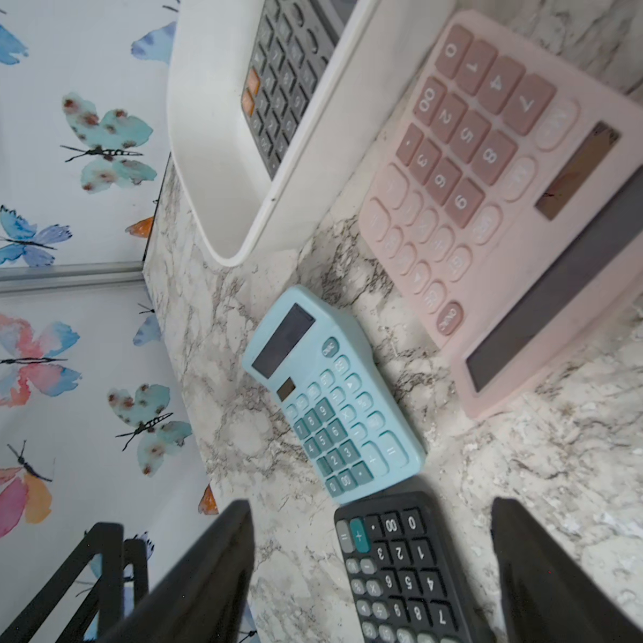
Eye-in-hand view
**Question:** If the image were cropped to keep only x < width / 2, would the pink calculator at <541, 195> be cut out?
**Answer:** Yes

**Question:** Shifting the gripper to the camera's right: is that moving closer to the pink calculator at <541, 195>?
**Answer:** Yes

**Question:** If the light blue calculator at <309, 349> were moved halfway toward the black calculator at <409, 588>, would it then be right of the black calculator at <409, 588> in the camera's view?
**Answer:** No

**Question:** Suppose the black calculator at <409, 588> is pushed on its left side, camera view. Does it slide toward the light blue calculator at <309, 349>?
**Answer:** No

